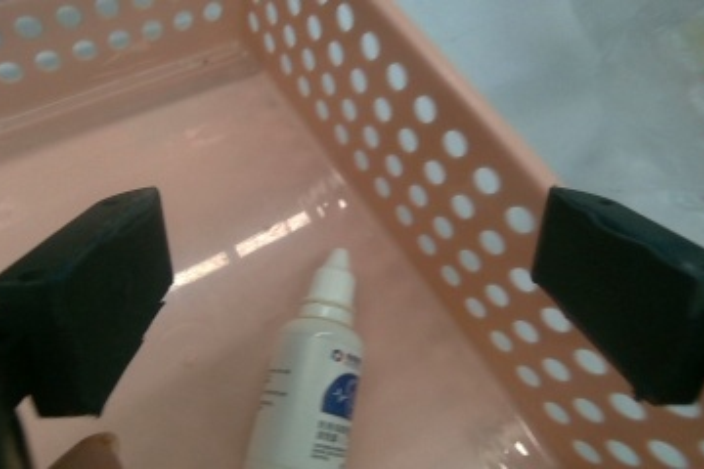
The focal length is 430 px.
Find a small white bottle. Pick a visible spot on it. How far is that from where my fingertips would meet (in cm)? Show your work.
Where the fingertips would meet: at (349, 216), depth ≈ 10.8 cm
Small white bottle: at (306, 413), depth ≈ 12.8 cm
Forward = object depth − fingertip depth = 12.8 − 10.8 = 2.0 cm
Right of the fingertips ≈ -1.2 cm
Down from the fingertips ≈ 5.8 cm
Straight-line distance = √(forward² + right² + down²) = √(2.0² + (-1.2)² + 5.8²) = 6.3 cm
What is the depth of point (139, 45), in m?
0.191
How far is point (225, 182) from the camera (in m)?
0.189
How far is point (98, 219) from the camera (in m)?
0.077
